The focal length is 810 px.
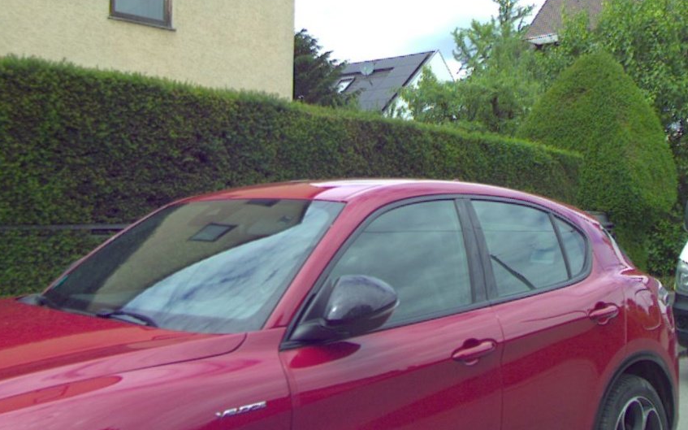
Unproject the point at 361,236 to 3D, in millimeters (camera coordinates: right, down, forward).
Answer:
(52, 72, 2866)

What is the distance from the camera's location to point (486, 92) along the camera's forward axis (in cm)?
1993

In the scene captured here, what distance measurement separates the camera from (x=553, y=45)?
1711cm

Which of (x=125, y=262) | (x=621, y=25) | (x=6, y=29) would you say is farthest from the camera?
(x=621, y=25)

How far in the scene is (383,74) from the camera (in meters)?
46.4

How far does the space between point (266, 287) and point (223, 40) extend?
426 inches

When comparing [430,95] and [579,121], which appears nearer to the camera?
[579,121]

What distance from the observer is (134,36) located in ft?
43.1

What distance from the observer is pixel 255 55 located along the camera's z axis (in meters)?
14.8

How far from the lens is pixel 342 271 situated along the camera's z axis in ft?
12.9

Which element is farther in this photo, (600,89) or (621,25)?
(621,25)

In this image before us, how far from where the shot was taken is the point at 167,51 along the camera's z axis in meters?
13.6

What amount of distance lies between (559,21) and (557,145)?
5001 millimetres

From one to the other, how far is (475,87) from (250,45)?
746cm

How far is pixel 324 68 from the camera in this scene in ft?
114

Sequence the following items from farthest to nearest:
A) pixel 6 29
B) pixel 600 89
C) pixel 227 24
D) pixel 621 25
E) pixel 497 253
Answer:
pixel 621 25
pixel 227 24
pixel 600 89
pixel 6 29
pixel 497 253

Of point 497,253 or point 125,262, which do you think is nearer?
point 497,253

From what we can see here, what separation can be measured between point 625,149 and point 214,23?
23.3 feet

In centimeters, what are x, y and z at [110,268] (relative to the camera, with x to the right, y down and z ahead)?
(-107, 24, 358)

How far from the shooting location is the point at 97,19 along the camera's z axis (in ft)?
41.5

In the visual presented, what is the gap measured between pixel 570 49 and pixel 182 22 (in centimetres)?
803

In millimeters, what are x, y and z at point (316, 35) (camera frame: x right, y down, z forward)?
(-1239, -7197, 33403)

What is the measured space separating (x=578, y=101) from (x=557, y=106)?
350mm
